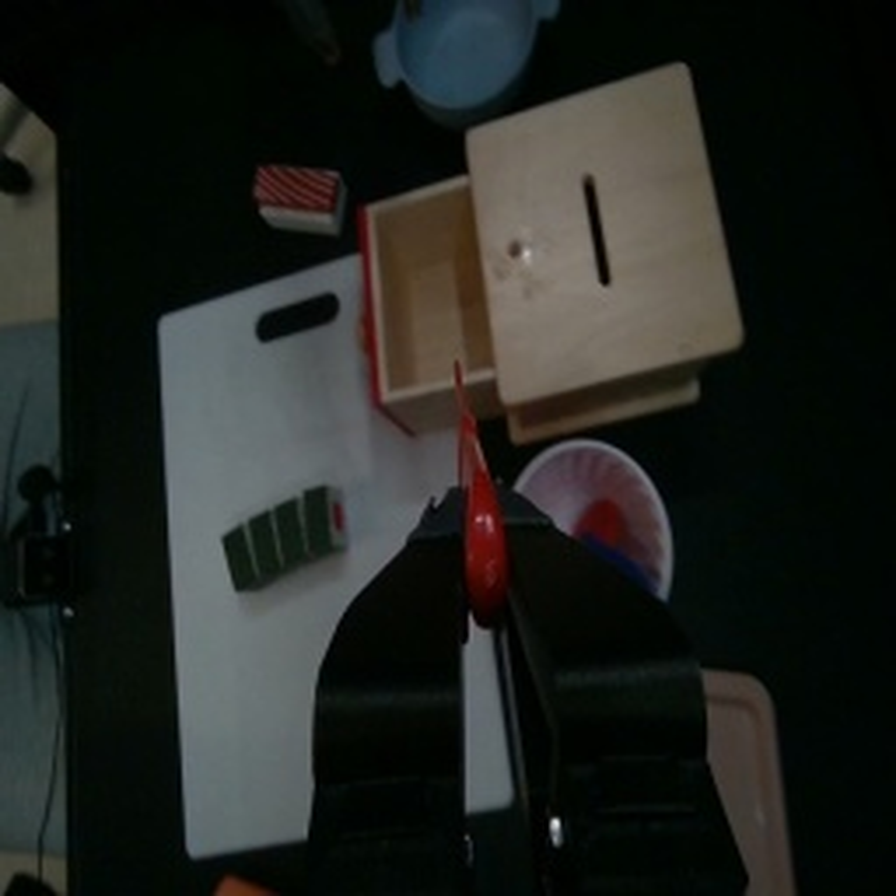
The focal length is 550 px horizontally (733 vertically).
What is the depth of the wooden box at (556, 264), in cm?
36.4
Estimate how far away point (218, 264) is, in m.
0.529
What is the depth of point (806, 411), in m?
0.433
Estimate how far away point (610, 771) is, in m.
0.071
